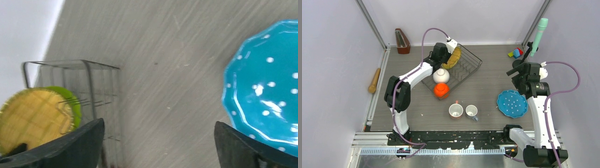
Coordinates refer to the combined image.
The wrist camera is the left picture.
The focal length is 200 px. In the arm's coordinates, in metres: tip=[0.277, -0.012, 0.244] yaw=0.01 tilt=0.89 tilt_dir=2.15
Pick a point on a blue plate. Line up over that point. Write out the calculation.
Blue plate: pixel (290, 87)
Spot straight below the gripper: (235, 93)
Gap right in the image ≈ 0.077 m
Gap up in the image ≈ 0.013 m
Image right, in the arm's axes = (cos(yaw), sin(yaw)) = (cos(0.01), sin(0.01)) = (1.000, 0.010)
Image up, in the arm's axes = (-sin(yaw), cos(yaw)) = (-0.010, 1.000)
Move = gap right · image right + gap up · image up = 0.077 · (1.000, 0.010) + 0.013 · (-0.010, 1.000) = (0.077, 0.014) m
New position = tip + move = (0.277, -0.012) + (0.077, 0.014) = (0.354, 0.002) m
Length of the move = √(0.077² + 0.014²) = 0.078 m
Lined up to begin with (within 0.02 m)? 0.078 ≥ 0.02, so no
